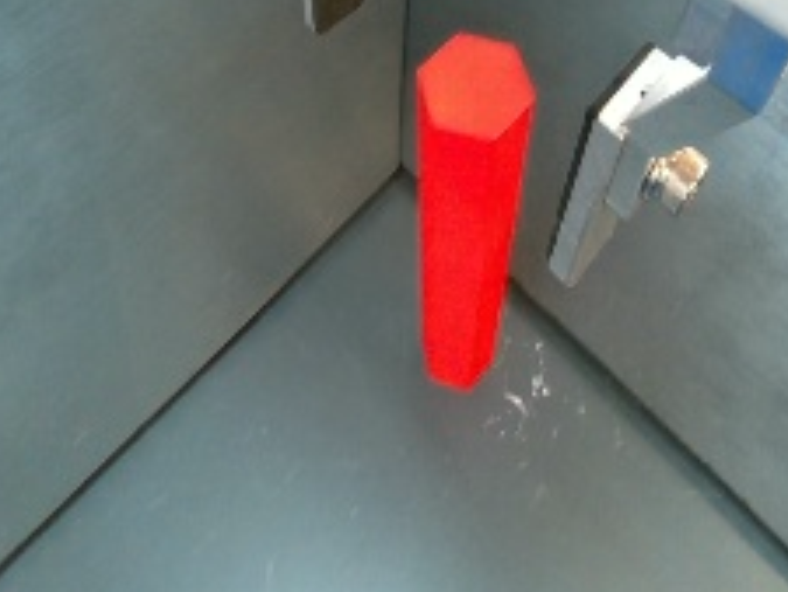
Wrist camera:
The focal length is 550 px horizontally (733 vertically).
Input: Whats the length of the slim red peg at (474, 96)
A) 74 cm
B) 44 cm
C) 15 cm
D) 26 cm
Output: C
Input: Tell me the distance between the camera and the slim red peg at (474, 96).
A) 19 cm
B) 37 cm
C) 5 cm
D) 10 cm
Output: A
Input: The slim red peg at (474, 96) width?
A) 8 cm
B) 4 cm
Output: B
